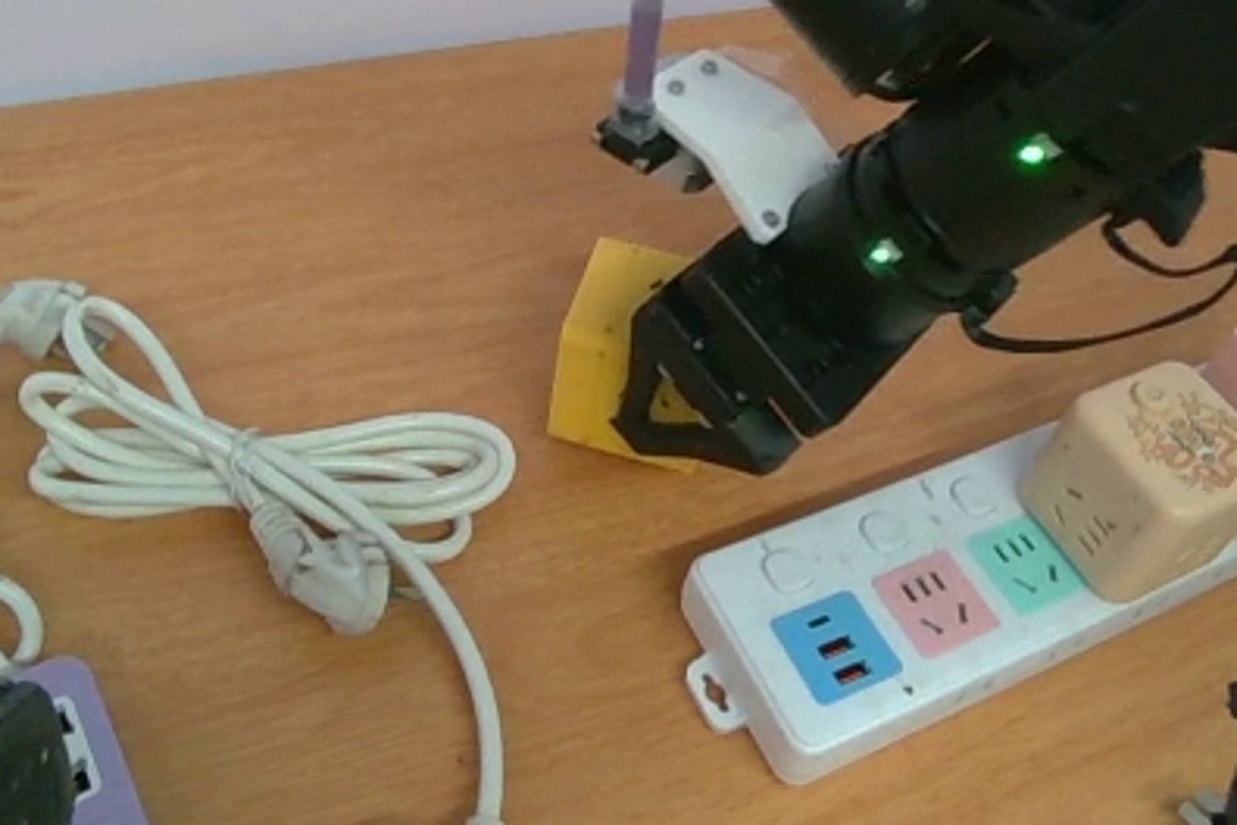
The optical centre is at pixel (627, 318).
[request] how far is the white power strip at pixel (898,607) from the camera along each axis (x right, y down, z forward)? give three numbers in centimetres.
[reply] (9.3, 9.9, 41.8)
